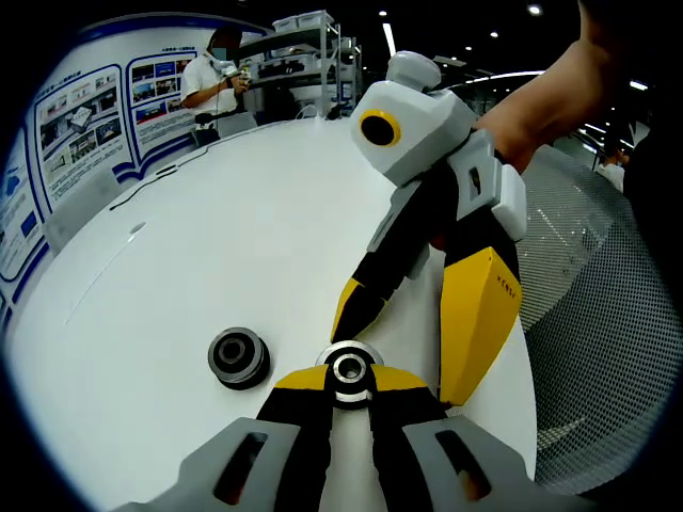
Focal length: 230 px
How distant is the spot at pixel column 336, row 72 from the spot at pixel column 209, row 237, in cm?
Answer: 299.4
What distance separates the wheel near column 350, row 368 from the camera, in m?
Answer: 0.127
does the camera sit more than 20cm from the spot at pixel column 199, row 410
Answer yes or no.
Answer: No
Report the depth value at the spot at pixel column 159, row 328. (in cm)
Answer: 15.1
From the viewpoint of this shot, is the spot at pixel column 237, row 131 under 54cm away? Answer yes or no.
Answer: No
